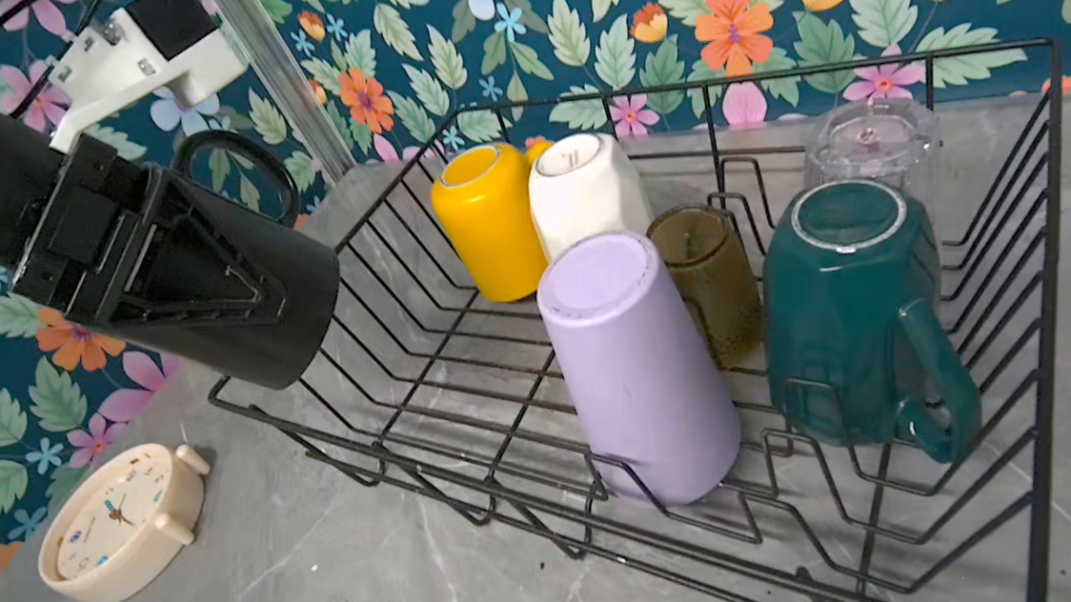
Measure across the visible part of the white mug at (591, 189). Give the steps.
Physical span ≈ 7.0 cm
Edge pixels: (531, 209), (637, 175)
Span in pixels = √((637 − 531)² + (209 − 175)²) = 111 px
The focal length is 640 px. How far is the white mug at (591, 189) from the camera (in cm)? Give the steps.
Depth = focal length × physical span / span in pixels = 640 × 7.0 / 111 = 40.4 cm
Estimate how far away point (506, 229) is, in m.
0.490
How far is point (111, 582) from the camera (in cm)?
49.5
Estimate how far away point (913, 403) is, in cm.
31.2
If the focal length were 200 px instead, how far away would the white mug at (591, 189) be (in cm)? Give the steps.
Depth = focal length × physical span / span in pixels = 200 × 7.0 / 111 = 12.6 cm
